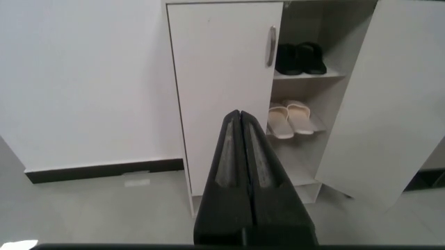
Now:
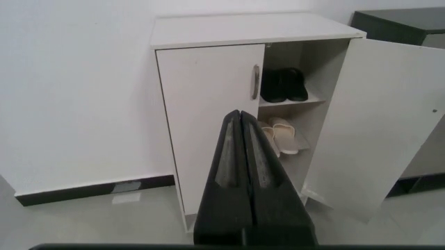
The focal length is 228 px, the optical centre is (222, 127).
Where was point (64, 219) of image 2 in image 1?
[72, 198]
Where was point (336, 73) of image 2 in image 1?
[358, 43]
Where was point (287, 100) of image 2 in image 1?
[304, 73]
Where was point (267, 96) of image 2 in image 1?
[282, 68]
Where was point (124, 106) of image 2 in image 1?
[135, 82]
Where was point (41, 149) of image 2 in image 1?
[51, 125]
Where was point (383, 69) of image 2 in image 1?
[412, 34]
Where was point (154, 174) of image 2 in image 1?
[162, 157]
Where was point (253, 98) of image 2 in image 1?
[268, 65]
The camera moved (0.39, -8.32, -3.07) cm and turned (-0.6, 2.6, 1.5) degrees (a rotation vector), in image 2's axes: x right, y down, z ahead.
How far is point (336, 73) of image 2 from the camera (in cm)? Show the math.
Match in image 1: (358, 43)
Lens distortion: small
With the camera's turn undone = (358, 43) rotated by (0.6, -2.6, -1.5) degrees = (343, 39)
Disparity in y = 39 − 73 = -34 px
Pixels from centre = 39 − 127 = -88 px
Depth = (focal length × move down − pixels from centre × move ahead) ÷ disparity = (228 × (-8.32) − (-88) × (-3.07)) ÷ (-34) = (-1896.96 − 270.16) ÷ (-34) = -2167.12 ÷ (-34) = 63.7 cm
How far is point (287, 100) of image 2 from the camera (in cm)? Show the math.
Match in image 1: (304, 73)
Lens distortion: small
With the camera's turn undone = (304, 73) rotated by (0.6, -2.6, -1.5) degrees = (291, 69)
Disparity in y = 69 − 100 = -31 px
Pixels from centre = 69 − 127 = -58 px
Depth = (focal length × move down − pixels from centre × move ahead) ÷ disparity = (228 × (-8.32) − (-58) × (-3.07)) ÷ (-31) = (-1896.96 − 178.06) ÷ (-31) = -2075.02 ÷ (-31) = 66.9 cm
